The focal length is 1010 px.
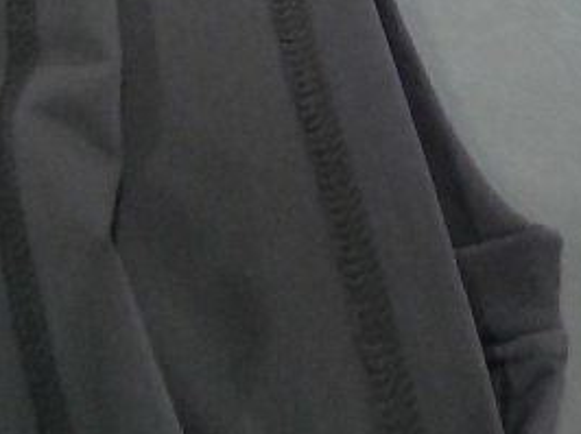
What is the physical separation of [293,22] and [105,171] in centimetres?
4.8

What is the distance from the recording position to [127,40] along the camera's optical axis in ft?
0.710

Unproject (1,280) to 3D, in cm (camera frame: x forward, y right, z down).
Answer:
(19.9, -5.4, 1.2)

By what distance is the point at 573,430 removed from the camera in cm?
17.6

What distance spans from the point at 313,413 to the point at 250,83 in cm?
6.7

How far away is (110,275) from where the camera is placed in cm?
19.6

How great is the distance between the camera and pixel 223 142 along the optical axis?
0.666ft

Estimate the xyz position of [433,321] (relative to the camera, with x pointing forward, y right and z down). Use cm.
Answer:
(18.2, 2.6, 1.9)

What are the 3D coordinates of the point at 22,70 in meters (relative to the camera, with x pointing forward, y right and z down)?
(0.215, -0.056, -0.031)

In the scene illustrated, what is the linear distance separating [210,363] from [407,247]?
42mm

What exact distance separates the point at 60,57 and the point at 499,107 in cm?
9.2

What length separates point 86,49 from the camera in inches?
8.48

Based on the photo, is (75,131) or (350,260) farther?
(75,131)

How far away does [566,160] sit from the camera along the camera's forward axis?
0.635 ft

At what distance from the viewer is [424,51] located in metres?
0.207

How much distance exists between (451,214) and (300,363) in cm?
4.0

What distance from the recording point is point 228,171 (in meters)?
0.201

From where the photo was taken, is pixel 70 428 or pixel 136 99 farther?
pixel 136 99

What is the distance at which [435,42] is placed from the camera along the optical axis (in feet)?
0.680

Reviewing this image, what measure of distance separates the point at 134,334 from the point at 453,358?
2.30 inches
